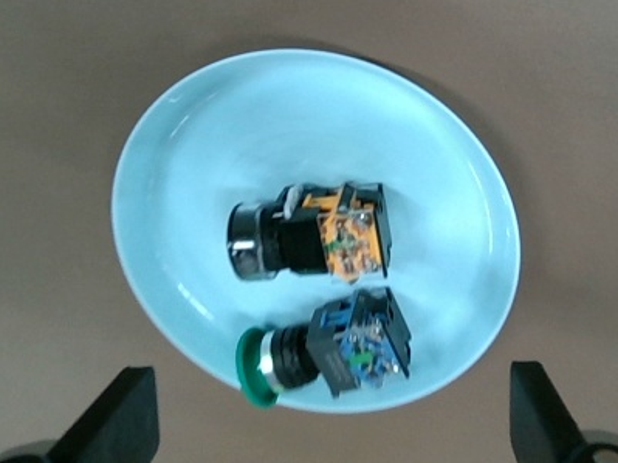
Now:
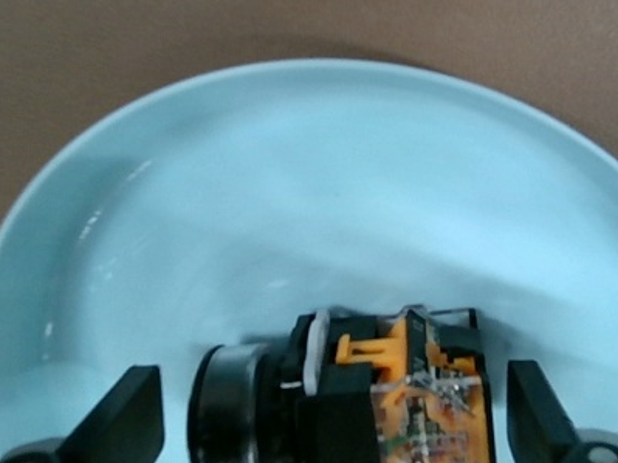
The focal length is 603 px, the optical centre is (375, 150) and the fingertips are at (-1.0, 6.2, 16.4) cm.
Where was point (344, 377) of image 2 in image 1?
[305, 212]
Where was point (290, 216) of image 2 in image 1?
[279, 131]
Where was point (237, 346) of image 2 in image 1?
[251, 203]
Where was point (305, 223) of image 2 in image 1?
[288, 135]
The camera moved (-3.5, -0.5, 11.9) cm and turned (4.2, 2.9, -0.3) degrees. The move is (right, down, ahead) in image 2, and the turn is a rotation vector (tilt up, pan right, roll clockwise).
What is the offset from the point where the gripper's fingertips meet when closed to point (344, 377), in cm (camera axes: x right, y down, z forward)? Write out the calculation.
Same point in image 1: (305, 212)
Lens distortion: small
Corrected for the turn = (305, 212) rotated by (-4.2, -2.9, 0.3) degrees = (273, 257)
Disparity in y = 257 - 377 = -120 px
Pixels from centre = 257 - 150 = 107 px
Depth = (focal length * move down - pixels from centre * move ahead) / disparity = (603 * (-0.5) - 107 * 11.9) / (-120) = (-301.5 - 1273.3) / (-120) = -1574.8 / (-120) = 13.1 cm
Right of the camera = (x - centre x) * depth / focal length = (344 - 375) * 13.1 / 603 = -0.7 cm
Down from the camera = (y - centre y) * depth / focal length = (377 - 150) * 13.1 / 603 = 4.9 cm
Offset = (right, down, depth) - fingertips = (-0.7, 4.9, 13.1) - (-1.0, 6.2, 16.4) = (0.3, -1.3, -3.3) cm
If I closed now, would that point be between the fingertips? maybe
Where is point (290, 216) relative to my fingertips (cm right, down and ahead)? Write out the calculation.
Same point in image 1: (279, 131)
Lens distortion: small
Corrected for the turn = (279, 131) rotated by (-4.2, -2.9, 0.3) degrees = (247, 175)
Disparity in x = 247 - 290 = -43 px
Pixels from centre = 247 - 375 = -128 px
Depth = (focal length * move right - pixels from centre * move ahead) / disparity = (603 * (-3.5) - (-128) * 11.9) / (-43) = (-2110.5 - (-1523.2)) / (-43) = -587.3 / (-43) = 13.7 cm
Right of the camera = (x - centre x) * depth / focal length = (290 - 375) * 13.7 / 603 = -1.9 cm
Down from the camera = (y - centre y) * depth / focal length = (216 - 150) * 13.7 / 603 = 1.5 cm
Offset = (right, down, depth) - fingertips = (-1.9, 1.5, 13.7) - (-1.0, 6.2, 16.4) = (-0.9, -4.7, -2.7) cm
If I closed now, would that point be between the fingertips? no
